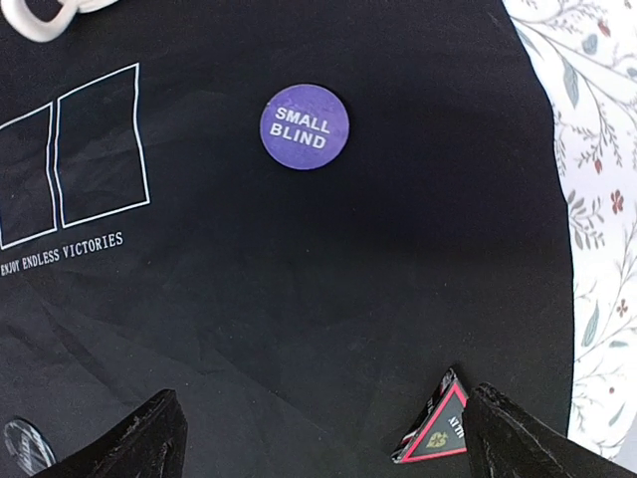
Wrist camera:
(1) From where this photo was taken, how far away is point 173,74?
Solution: roughly 17.5 centimetres
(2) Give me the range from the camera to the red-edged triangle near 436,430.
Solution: roughly 17.0 centimetres
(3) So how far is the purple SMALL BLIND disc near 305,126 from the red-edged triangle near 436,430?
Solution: roughly 18.8 centimetres
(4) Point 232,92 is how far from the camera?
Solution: roughly 17.5 centimetres
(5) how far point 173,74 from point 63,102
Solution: roughly 9.0 centimetres
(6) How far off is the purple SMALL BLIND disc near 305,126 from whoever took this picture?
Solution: roughly 17.2 centimetres
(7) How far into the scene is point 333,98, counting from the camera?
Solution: roughly 17.1 centimetres
